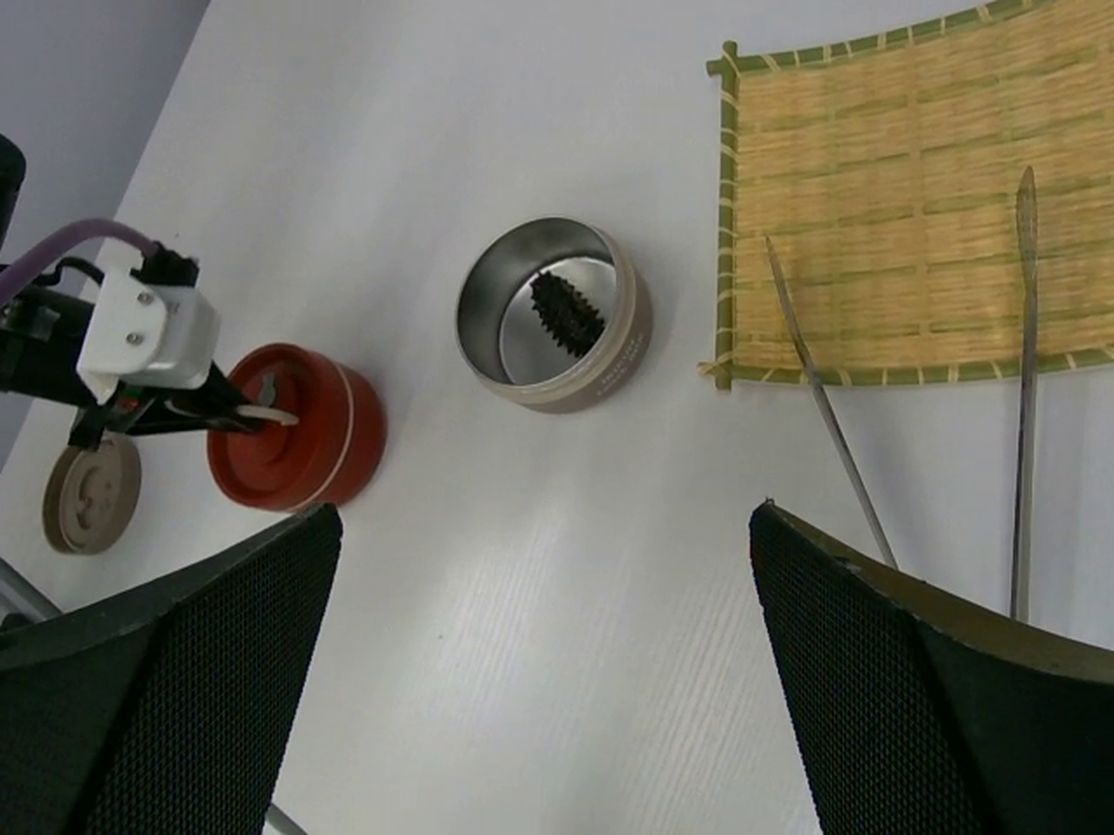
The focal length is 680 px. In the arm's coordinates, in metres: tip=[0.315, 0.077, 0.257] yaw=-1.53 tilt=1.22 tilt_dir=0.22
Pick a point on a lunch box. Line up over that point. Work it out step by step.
Lunch box: at (477, 322)
Where the gripper would land: (744, 588)
Error right in the picture ~ -0.148 m
Error up in the picture ~ 0.168 m
Picture right, in the arm's axes = (cos(yaw), sin(yaw)) = (cos(-1.53), sin(-1.53)) = (0.041, -0.999)
Picture up, in the arm's axes = (-sin(yaw), cos(yaw)) = (0.999, 0.041)
Move = error right * picture right + error up * picture up = -0.148 * (0.041, -0.999) + 0.168 * (0.999, 0.041) = (0.162, 0.155) m
New position = tip + move = (0.315, 0.077) + (0.162, 0.155) = (0.477, 0.232) m
Distance to move = sqrt(0.162**2 + 0.155**2) = 0.224 m
Already lined up (within 0.02 m)? 0.224 >= 0.02, so no
